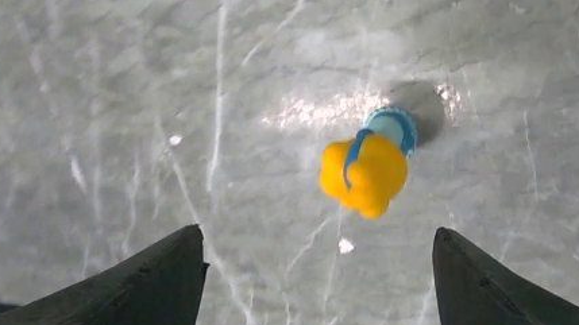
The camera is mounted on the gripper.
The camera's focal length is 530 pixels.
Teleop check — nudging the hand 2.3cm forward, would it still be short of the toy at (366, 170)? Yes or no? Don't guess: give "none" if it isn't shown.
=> yes
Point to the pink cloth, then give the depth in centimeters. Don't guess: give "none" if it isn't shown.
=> none
